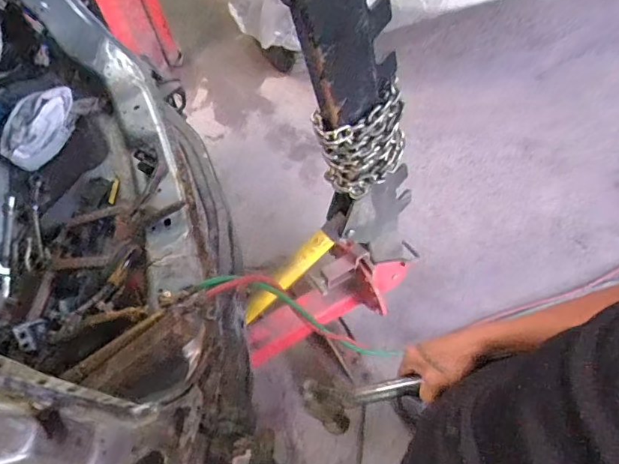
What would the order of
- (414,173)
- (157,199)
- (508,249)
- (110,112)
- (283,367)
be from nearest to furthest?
1. (157,199)
2. (110,112)
3. (283,367)
4. (508,249)
5. (414,173)

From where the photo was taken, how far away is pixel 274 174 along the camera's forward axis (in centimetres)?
195.8

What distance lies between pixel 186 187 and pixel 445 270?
1.08 m

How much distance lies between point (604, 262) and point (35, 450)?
1.80 metres

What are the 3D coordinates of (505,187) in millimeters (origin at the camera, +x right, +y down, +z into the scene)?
(794, -180, 1867)

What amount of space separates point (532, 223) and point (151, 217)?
1470 mm

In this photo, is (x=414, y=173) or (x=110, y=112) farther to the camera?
(x=414, y=173)

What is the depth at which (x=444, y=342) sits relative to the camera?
1.931 feet

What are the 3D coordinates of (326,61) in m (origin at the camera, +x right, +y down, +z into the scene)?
(0.029, -0.303, 0.801)

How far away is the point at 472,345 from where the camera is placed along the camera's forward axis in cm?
56.5

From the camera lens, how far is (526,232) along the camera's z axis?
1.74m

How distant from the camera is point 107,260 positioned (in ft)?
2.80

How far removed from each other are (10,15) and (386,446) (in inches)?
62.93

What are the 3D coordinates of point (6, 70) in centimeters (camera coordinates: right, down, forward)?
(-85.9, -45.9, 124.0)

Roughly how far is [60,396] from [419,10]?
1.75 metres

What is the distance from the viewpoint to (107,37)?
1215mm

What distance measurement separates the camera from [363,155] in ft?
3.26

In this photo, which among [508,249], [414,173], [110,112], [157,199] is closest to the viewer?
[157,199]

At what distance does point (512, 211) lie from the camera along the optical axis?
1.81 m

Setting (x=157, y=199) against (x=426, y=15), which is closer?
(x=157, y=199)

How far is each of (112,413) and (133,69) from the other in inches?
37.55

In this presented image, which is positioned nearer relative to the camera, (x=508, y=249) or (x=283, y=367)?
(x=283, y=367)

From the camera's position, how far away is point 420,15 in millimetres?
1741
